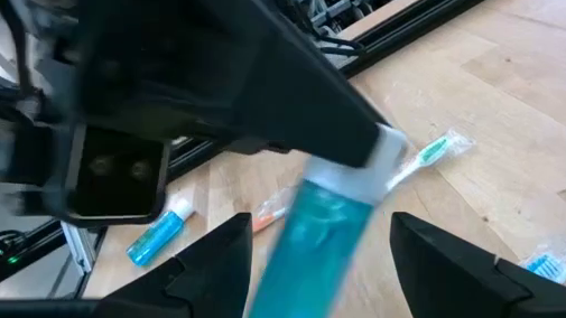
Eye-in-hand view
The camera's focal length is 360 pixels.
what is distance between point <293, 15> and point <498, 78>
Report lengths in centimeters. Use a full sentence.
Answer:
The straight-line distance between point <293, 15> and point <498, 78> is 25.1 centimeters.
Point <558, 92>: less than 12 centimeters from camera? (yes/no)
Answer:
No.
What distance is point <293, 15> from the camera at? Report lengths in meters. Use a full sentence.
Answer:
The range from the camera to point <293, 15> is 0.463 meters.
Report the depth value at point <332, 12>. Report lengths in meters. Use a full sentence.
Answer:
Point <332, 12> is at a depth of 2.001 meters.
